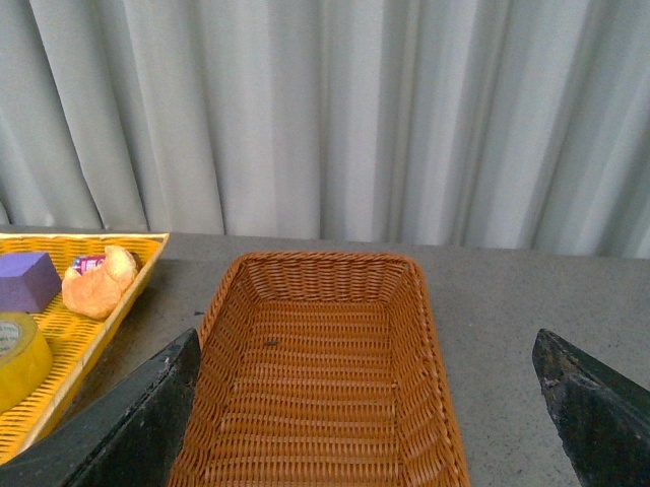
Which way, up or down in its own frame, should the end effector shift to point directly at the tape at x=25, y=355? Shift down.
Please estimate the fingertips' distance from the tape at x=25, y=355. Distance is 17.7 inches.
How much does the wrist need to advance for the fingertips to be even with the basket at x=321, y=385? Close to 8.5 inches.
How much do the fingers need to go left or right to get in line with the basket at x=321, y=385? Approximately 0.5 inches to the left.
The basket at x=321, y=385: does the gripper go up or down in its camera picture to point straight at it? That's a move down.
